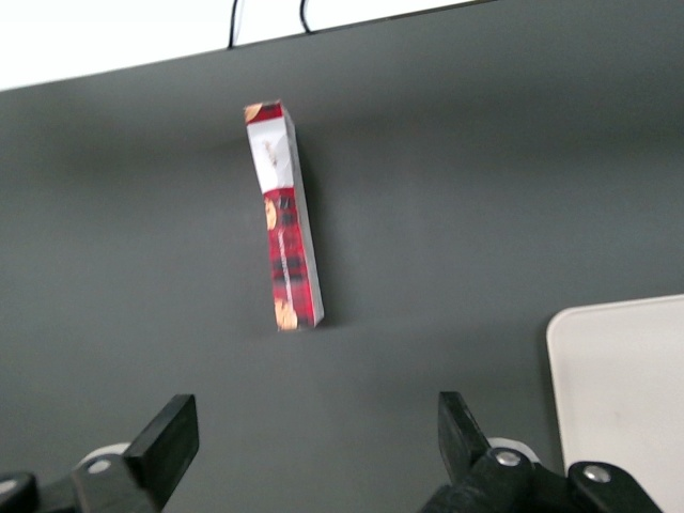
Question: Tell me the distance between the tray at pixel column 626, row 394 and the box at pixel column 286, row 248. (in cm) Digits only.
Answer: 41.6

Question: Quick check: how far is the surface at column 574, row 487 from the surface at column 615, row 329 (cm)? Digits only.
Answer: 45.4

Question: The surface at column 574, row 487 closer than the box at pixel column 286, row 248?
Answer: yes

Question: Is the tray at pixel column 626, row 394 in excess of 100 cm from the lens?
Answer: no

